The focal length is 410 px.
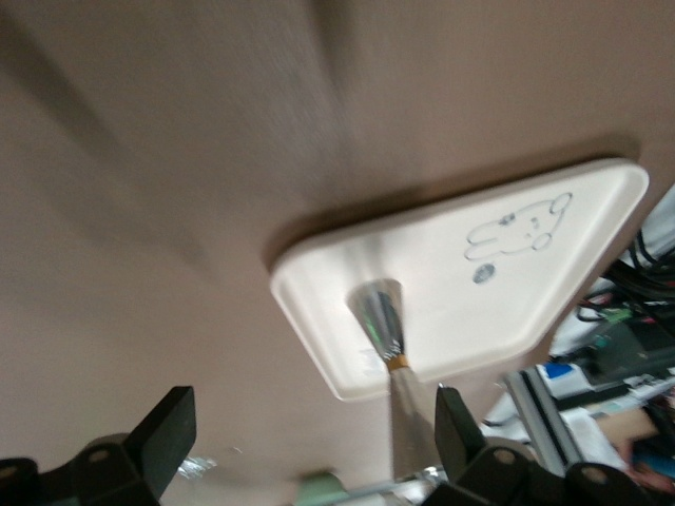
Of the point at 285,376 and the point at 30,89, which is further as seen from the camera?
the point at 285,376

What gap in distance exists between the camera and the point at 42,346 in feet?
0.827

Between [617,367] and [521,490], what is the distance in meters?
0.504

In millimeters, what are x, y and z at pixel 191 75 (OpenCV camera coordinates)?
(-49, -60, 134)

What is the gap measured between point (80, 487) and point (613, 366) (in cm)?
57.4

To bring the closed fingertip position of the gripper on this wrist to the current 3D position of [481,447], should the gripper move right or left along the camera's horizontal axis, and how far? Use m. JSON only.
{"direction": "right", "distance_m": 0.049}

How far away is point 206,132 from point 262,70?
0.033 m

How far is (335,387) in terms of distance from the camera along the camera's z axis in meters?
0.433

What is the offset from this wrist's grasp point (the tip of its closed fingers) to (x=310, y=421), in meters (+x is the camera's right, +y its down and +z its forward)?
(-0.032, 0.165, 0.401)

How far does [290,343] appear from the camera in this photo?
1.086 ft

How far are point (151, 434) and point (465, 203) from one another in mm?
178

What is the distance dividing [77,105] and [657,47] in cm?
22.3

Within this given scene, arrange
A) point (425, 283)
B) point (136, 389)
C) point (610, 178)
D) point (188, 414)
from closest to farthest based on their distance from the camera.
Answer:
point (188, 414)
point (610, 178)
point (425, 283)
point (136, 389)

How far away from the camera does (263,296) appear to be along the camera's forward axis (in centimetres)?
26.2

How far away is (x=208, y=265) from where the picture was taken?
8.71 inches

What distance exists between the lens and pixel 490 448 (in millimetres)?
108

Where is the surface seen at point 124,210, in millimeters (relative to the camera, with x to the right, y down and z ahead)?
(-93, -20, 176)

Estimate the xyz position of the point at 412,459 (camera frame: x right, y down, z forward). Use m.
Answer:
(0.035, 0.098, 0.197)

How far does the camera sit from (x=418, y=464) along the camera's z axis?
0.635 feet

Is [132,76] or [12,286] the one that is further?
[12,286]

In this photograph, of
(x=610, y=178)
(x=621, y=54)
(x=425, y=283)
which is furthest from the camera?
(x=425, y=283)

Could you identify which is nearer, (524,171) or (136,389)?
(524,171)

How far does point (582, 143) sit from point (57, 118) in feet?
0.753

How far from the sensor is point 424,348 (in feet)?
1.357

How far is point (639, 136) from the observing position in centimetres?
21.2

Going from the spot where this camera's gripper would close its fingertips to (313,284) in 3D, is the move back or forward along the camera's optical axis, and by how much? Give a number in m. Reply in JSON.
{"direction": "forward", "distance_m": 0.094}

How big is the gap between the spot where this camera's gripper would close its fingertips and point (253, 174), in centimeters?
10.2
